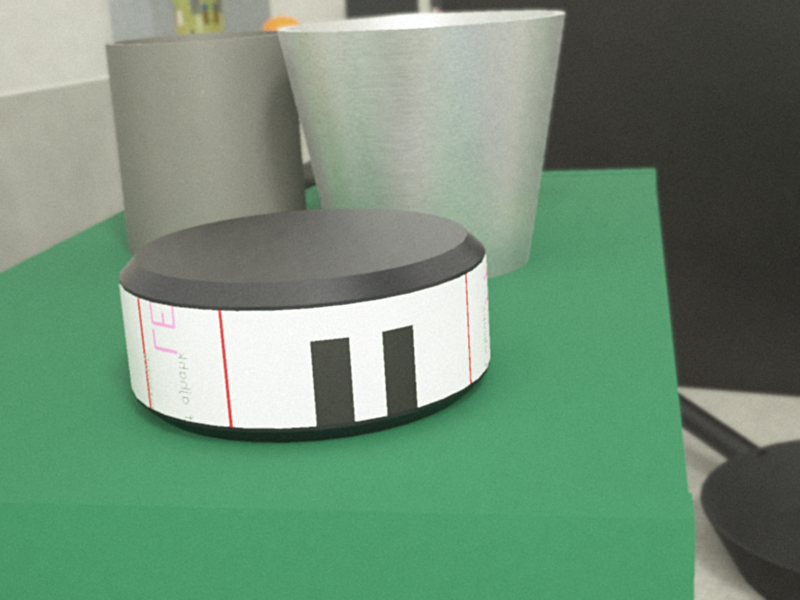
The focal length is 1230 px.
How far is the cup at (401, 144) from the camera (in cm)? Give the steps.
True size ≈ 7.5 cm
Edge pixels: (306, 144), (545, 144)
Apparent size = 545 - 306 = 239 px
Distance from the camera = focal length * true size / apparent size = 1230 * 7.5 / 239 = 38.6 cm
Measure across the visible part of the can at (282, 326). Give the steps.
True size ≈ 8.1 cm
Edge pixels: (126, 339), (487, 311)
Apparent size = sqrt((487 - 126)^2 + (339 - 311)^2) = 362 px
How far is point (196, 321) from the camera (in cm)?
25.4
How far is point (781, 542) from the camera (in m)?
0.852
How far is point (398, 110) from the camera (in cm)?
35.9
